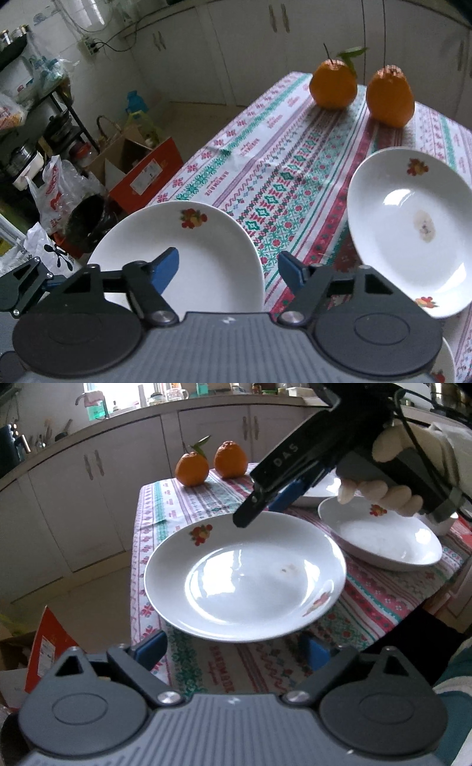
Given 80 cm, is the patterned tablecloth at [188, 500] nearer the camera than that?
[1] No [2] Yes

2

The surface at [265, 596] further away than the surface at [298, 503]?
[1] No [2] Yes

1

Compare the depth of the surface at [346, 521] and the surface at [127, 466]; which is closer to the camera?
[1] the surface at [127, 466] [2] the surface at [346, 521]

2

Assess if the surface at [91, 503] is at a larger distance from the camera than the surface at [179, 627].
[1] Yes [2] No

1

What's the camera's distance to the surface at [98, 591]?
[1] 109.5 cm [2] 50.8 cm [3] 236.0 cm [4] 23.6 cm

1

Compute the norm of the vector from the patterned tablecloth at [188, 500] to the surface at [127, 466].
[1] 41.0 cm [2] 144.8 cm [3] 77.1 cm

3

